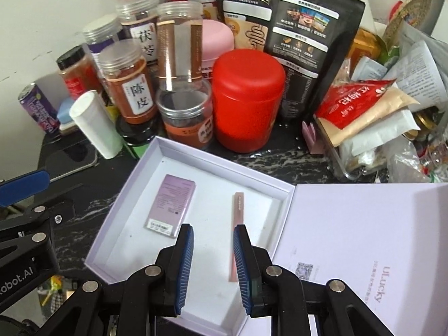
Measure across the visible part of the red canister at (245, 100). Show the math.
Real span ~ 8.9 cm
Opposite edges: (213, 99), (279, 103)
Apparent span = sqrt((279 - 213)**2 + (103 - 99)**2) = 66 px
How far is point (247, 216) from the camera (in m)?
0.307
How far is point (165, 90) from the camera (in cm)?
25.6
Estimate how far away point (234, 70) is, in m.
0.240
